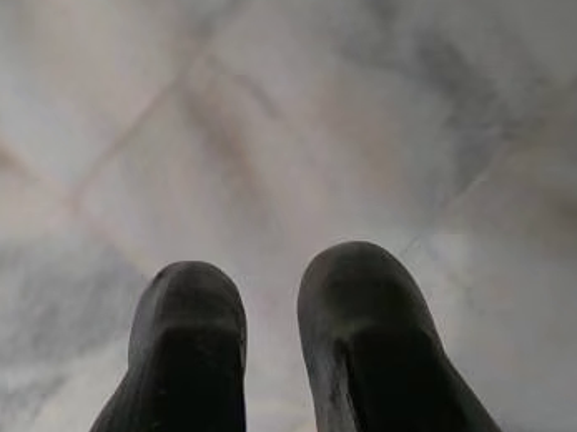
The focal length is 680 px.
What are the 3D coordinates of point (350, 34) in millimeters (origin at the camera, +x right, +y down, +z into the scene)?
(58, -175, 673)

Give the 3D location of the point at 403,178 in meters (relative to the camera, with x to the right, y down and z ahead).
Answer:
(0.108, -0.034, 0.659)

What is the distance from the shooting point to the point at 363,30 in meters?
0.673

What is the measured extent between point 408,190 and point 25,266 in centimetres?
38.7

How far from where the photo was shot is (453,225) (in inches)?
25.71

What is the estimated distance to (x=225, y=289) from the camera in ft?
0.341

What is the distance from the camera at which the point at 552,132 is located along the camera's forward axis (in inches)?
25.92

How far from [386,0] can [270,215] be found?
9.25 inches

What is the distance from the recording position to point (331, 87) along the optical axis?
66.9 cm

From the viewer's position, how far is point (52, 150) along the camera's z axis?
2.208 feet

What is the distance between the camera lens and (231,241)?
65.9 centimetres

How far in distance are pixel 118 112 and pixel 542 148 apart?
40.9 centimetres

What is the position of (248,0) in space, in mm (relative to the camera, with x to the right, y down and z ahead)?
(-40, -211, 680)

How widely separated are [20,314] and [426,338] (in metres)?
0.656

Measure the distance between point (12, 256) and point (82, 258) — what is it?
0.074 m

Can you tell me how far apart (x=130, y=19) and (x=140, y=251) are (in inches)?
9.24

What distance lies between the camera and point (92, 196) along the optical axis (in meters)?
0.668

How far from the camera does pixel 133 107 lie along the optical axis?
0.674 meters
